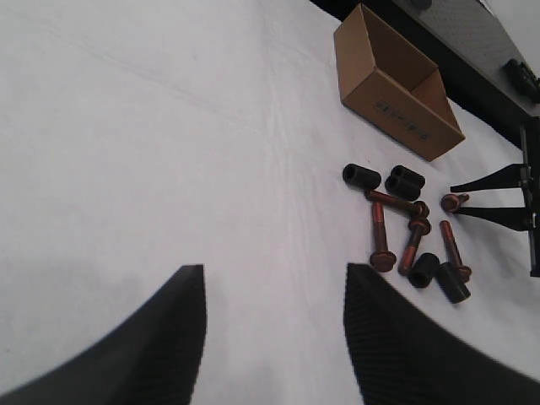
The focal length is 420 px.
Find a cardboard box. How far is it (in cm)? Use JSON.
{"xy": [391, 83], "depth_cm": 43.2}
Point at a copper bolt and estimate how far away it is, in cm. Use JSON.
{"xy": [452, 252], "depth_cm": 41.1}
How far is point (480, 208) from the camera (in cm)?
44.8
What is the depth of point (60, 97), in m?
0.242
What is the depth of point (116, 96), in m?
0.268
